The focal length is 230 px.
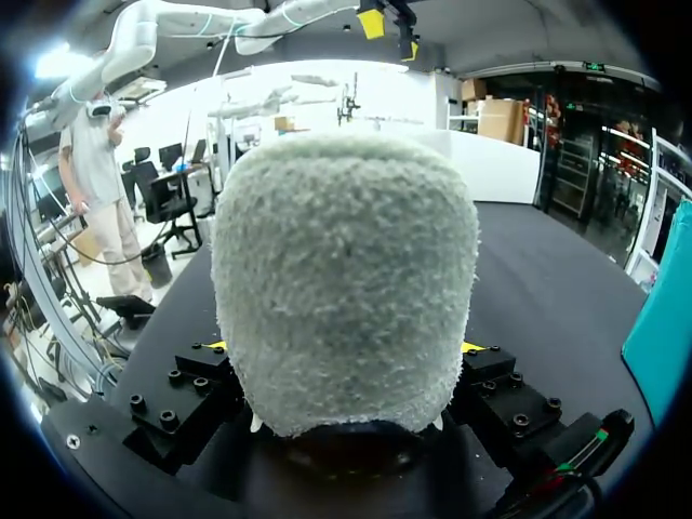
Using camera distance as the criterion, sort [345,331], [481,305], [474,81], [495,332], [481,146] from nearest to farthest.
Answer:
[345,331] → [495,332] → [481,305] → [481,146] → [474,81]

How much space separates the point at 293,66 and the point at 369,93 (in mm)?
1595

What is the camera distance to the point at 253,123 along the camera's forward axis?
3.523 m

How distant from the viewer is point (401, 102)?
149.34 inches

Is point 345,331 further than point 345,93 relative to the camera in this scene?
No

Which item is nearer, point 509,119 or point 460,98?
point 509,119

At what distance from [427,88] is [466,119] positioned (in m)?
1.105

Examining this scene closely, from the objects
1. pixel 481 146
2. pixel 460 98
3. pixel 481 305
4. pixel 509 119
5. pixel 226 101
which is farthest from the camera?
pixel 460 98

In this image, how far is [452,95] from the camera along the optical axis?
370.0 cm

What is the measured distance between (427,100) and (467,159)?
482.1 cm

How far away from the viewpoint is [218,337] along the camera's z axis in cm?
13.4

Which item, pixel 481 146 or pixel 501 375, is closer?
pixel 501 375

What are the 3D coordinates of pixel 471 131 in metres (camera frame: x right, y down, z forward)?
(2.453, -2.447, 3.557)

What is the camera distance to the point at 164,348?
118 mm

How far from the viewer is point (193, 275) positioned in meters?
0.201

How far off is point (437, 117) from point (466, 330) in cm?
517.1

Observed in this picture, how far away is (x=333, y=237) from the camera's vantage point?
4.1 cm

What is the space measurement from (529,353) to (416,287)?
0.478 feet

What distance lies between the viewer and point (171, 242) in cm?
193.2

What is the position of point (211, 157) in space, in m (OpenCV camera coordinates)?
(-1.339, -0.962, 1.813)

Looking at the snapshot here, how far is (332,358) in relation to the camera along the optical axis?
0.044 meters

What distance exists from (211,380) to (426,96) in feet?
17.362

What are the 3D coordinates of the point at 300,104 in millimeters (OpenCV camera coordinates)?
(-521, -1647, 2072)
